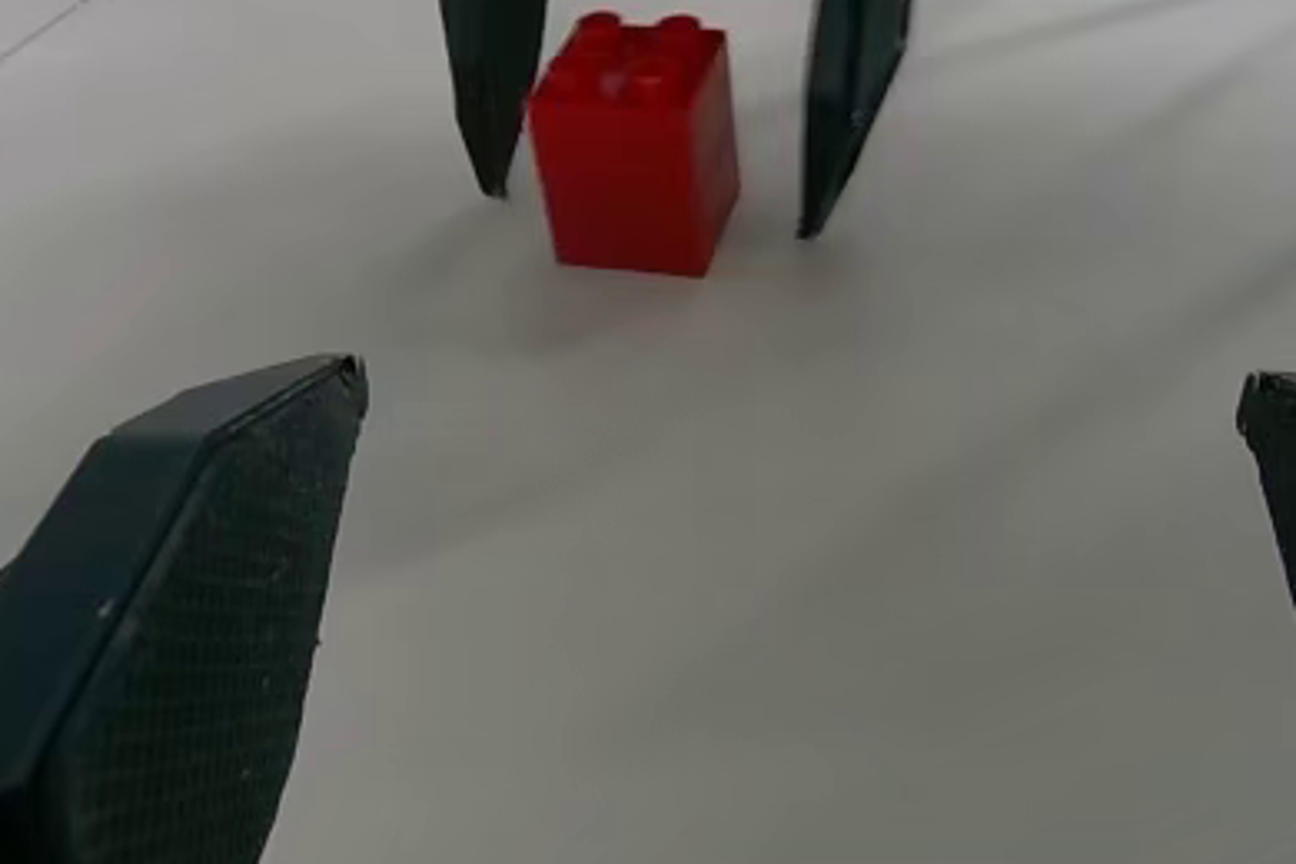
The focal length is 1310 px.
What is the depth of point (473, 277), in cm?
27.6
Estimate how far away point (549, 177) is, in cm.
26.4
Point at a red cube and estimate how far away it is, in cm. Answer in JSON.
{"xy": [629, 108], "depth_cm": 24.9}
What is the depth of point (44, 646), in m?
0.06
